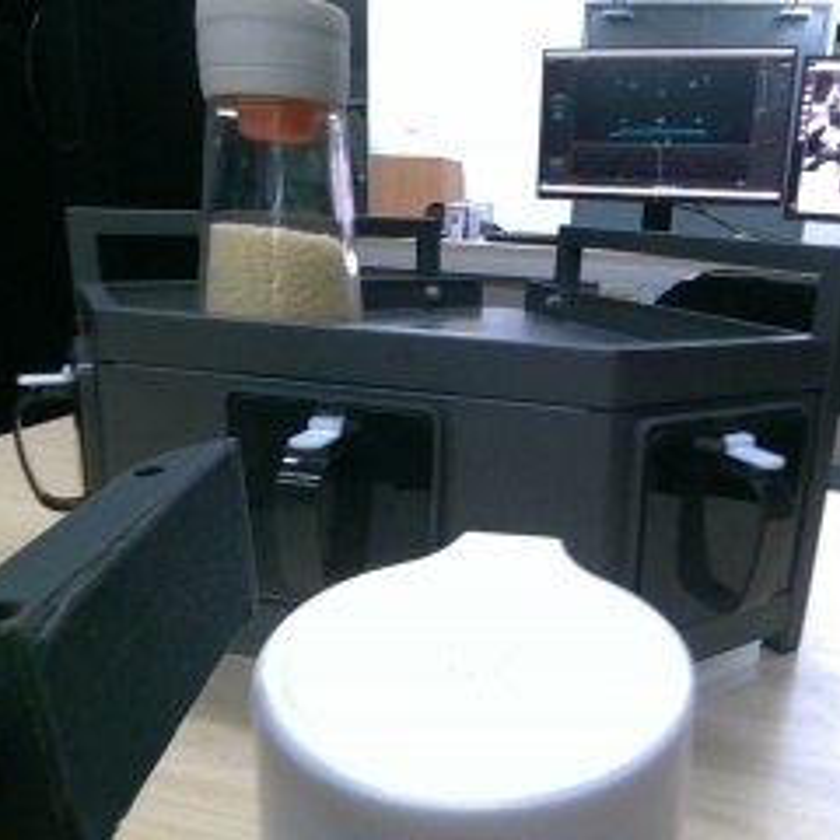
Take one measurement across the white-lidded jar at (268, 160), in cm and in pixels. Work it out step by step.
Actual span ≈ 5.4 cm
Endpoints: (206, 162), (349, 159)
Span in the image = sqrt((349 - 206)^2 + (162 - 159)^2) = 143 px
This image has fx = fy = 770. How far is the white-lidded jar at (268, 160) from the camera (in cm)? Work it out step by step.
Depth = focal length * actual span / span in the image = 770 * 5.4 / 143 = 29.1 cm
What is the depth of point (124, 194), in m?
1.531
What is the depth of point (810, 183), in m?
1.755
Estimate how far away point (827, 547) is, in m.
0.419
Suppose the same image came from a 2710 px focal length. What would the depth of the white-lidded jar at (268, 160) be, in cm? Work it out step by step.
Depth = focal length * actual span / span in the image = 2710 * 5.4 / 143 = 102.3 cm
